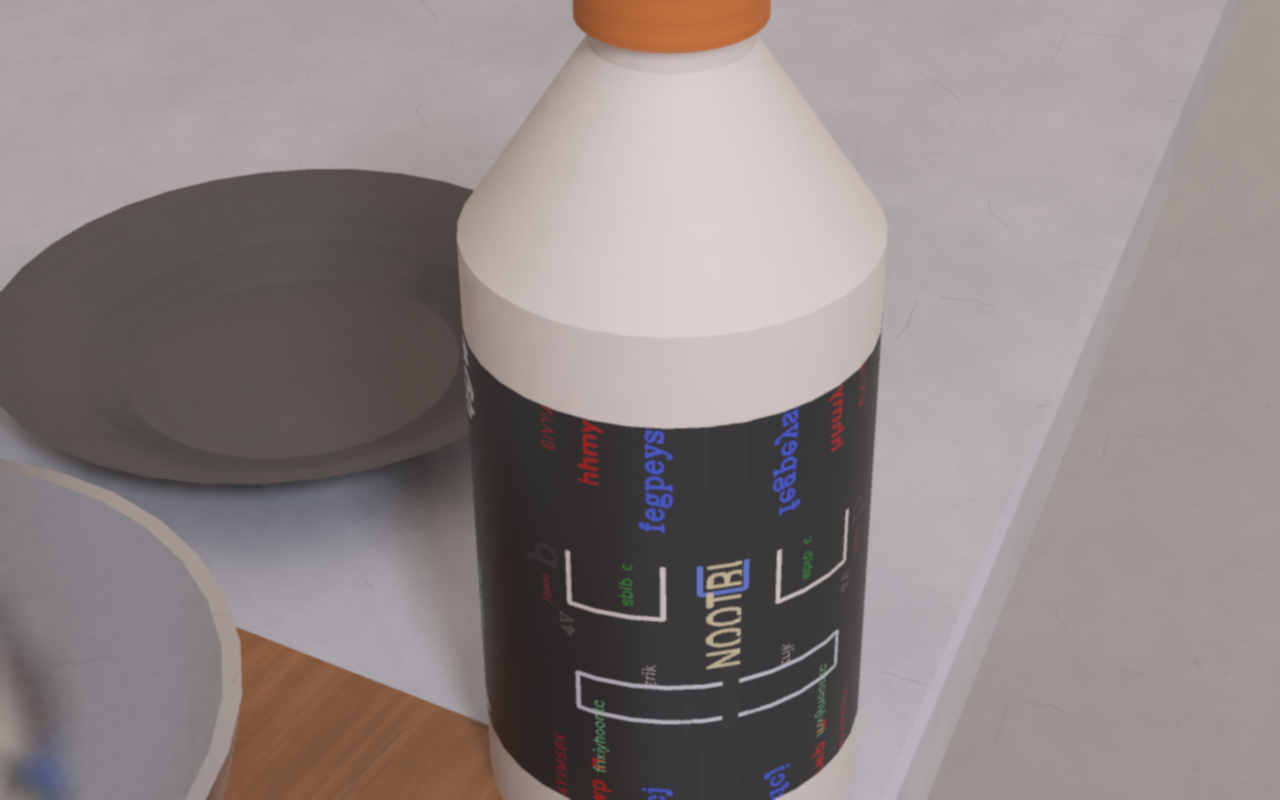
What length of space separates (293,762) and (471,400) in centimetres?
9.5

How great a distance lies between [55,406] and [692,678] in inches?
7.65

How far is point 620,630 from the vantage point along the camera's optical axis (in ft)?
1.137

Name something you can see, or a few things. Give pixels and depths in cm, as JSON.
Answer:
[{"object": "plate", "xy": [246, 329], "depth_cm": 52.5}]

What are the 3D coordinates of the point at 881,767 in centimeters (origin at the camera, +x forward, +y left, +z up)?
(40.1, -4.5, -6.9)

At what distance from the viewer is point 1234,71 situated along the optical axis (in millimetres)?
2121

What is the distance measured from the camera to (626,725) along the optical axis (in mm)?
358

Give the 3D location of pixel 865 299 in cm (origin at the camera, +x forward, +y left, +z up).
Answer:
(33.0, -3.5, 1.6)

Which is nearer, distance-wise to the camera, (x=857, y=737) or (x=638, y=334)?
(x=638, y=334)

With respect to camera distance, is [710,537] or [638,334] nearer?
[638,334]

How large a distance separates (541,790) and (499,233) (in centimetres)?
10.7

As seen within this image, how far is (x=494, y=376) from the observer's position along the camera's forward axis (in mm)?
335

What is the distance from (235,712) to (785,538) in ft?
0.297

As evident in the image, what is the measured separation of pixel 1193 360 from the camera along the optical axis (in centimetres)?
168.1

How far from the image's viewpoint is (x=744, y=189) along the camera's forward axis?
0.316 metres

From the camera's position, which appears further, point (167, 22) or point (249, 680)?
point (167, 22)

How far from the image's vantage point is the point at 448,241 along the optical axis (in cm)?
54.3

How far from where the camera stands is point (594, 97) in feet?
1.044
